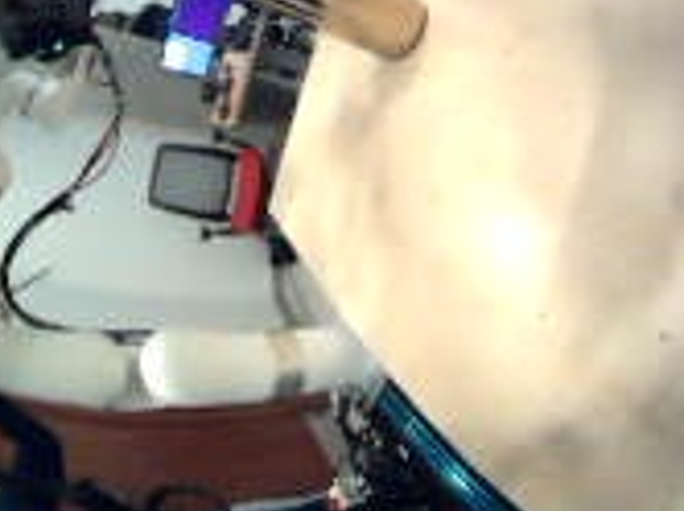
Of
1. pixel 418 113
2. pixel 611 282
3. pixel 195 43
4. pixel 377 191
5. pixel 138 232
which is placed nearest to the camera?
pixel 611 282

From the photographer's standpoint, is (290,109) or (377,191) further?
(290,109)

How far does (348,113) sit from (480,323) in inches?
14.95

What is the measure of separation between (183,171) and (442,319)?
1.78m

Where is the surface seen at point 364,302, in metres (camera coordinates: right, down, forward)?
(0.030, 0.066, 0.436)

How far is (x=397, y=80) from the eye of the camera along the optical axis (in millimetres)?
375

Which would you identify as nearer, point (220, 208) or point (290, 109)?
point (220, 208)

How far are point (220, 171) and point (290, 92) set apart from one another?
88.3cm

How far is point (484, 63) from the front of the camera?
25.9 centimetres

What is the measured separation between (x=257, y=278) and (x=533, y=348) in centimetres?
210.0

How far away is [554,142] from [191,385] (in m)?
0.44

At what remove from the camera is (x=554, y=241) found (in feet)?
0.73

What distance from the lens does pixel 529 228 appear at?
241mm

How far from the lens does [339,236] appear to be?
0.49 metres

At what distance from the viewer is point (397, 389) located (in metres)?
0.46

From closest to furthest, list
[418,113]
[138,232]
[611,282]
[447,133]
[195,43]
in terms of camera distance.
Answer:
[611,282] → [447,133] → [418,113] → [195,43] → [138,232]

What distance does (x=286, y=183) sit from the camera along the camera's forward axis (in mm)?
679

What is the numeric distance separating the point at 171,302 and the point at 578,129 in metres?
2.11

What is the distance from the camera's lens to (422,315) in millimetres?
350

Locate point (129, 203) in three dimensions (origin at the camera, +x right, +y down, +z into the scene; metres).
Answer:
(-1.410, -0.252, 1.824)

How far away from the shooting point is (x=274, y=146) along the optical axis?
2240 millimetres

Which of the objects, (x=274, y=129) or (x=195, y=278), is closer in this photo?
(x=195, y=278)

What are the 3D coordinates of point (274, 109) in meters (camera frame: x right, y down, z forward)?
(-0.531, -1.063, 2.105)
